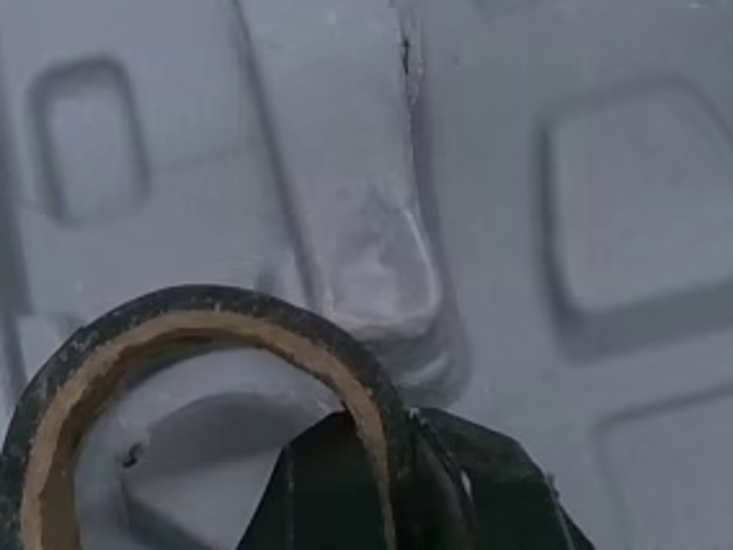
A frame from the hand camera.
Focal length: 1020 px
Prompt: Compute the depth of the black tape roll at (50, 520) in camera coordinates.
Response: 3.5 inches.

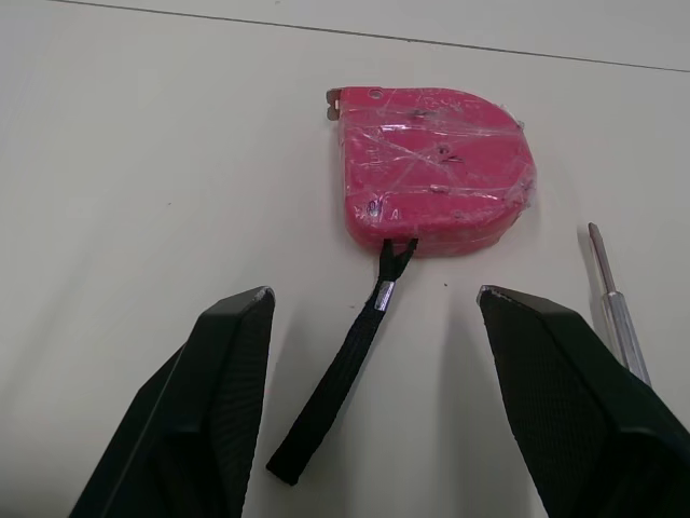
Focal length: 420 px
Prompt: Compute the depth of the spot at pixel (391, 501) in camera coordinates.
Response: 3.7 inches.

